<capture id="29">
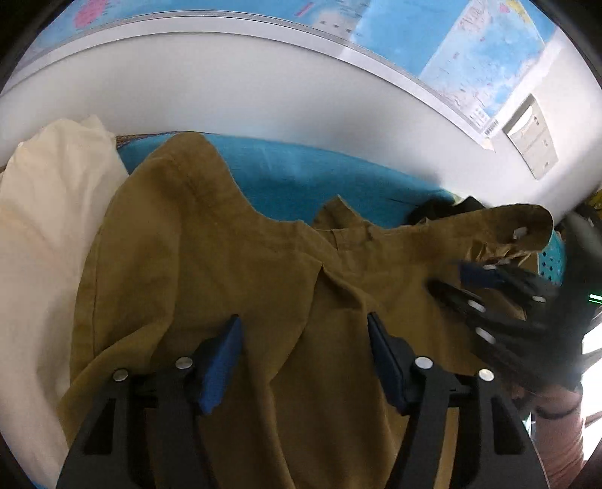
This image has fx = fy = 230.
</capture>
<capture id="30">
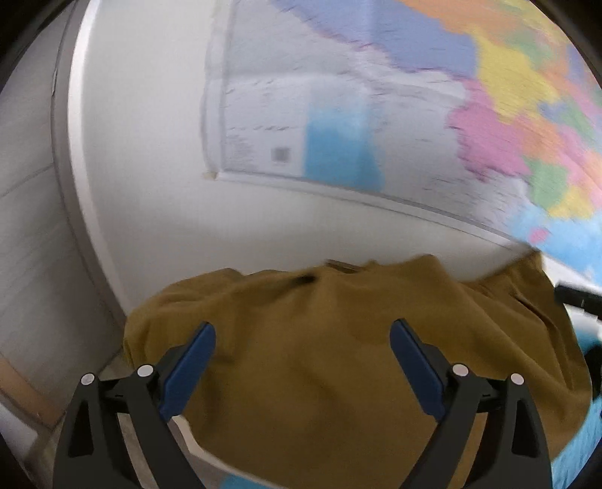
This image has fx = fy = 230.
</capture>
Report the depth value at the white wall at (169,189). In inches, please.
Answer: 16.0 inches
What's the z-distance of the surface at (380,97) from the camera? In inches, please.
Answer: 8.1 inches
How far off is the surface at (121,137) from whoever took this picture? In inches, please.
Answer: 15.4 inches
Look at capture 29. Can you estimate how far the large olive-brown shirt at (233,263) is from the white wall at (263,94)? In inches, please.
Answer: 5.3 inches
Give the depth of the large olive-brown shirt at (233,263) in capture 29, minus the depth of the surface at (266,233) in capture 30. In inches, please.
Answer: -9.5 inches
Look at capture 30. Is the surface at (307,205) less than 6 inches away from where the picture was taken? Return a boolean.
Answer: False
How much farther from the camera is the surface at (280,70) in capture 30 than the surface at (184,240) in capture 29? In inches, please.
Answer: 4.1 inches
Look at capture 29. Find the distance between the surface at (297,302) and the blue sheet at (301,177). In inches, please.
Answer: 5.3 inches
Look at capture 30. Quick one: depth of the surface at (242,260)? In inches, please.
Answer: 16.7 inches
